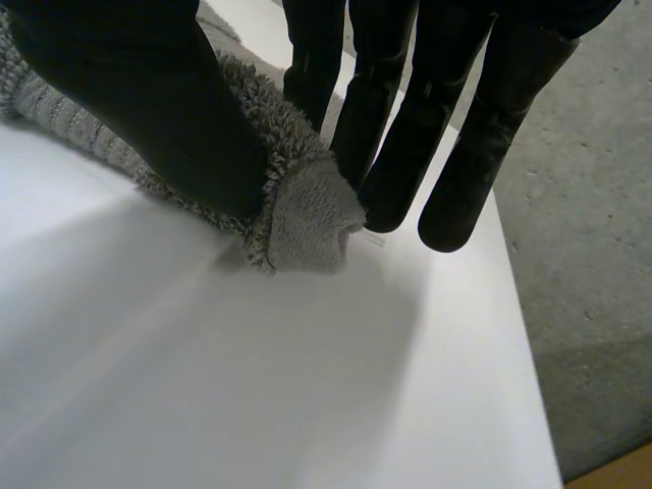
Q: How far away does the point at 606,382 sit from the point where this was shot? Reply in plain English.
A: The depth of the point at 606,382 is 69.9 centimetres.
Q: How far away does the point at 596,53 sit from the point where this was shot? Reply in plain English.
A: The depth of the point at 596,53 is 50.1 centimetres.
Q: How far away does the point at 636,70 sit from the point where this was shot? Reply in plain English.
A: The depth of the point at 636,70 is 49.7 centimetres.
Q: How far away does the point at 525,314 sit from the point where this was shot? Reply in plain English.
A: The depth of the point at 525,314 is 68.7 centimetres.
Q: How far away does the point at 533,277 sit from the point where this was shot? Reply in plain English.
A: The depth of the point at 533,277 is 65.3 centimetres.
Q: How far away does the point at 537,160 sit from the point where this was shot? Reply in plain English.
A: The depth of the point at 537,160 is 57.4 centimetres.
